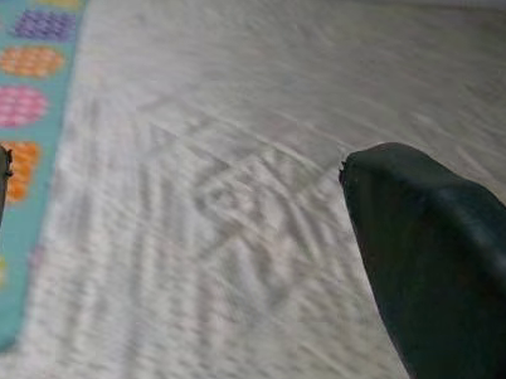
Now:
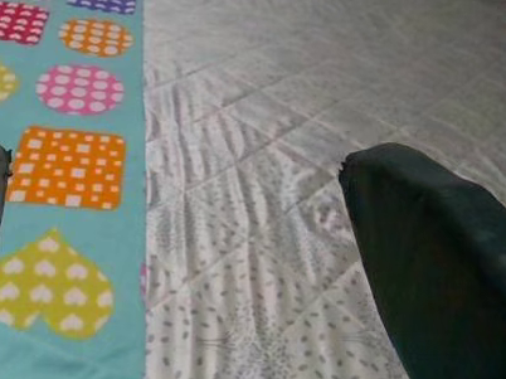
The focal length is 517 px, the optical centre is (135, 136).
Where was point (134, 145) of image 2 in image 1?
[46, 149]
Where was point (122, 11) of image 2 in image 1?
[59, 38]
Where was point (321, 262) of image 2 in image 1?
[201, 236]
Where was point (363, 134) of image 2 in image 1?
[264, 128]
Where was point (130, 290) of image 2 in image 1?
[18, 266]
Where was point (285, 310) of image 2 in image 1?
[160, 277]
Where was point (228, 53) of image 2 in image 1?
[153, 67]
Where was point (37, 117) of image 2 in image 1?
out of view
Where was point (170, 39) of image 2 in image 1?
[100, 59]
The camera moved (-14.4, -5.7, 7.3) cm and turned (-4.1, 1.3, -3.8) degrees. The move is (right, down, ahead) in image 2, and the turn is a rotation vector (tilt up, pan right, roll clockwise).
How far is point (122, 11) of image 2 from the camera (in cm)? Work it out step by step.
Same point in image 1: (59, 38)
Lens distortion: small
Without the rotation = (59, 38) rotated by (4.1, -1.3, 3.8) degrees = (54, -7)
Disparity in x = 54 - 122 = -68 px
Pixels from centre = 54 - 135 = -81 px
Depth = (focal length * move right - pixels from centre * move ahead) / disparity = (517 * (-14.4) - (-81) * 7.3) / (-68) = (-7444.8 - (-591.3)) / (-68) = -6853.5 / (-68) = 100.8 cm
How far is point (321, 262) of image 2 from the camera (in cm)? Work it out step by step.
Same point in image 1: (201, 236)
Lens distortion: small
Without the rotation = (201, 236) rotated by (4.1, -1.3, 3.8) degrees = (183, 202)
Disparity in x = 183 - 321 = -138 px
Pixels from centre = 183 - 135 = 48 px
Depth = (focal length * move right - pixels from centre * move ahead) / disparity = (517 * (-14.4) - 48 * 7.3) / (-138) = (-7444.8 - 350.4) / (-138) = -7795.2 / (-138) = 56.5 cm
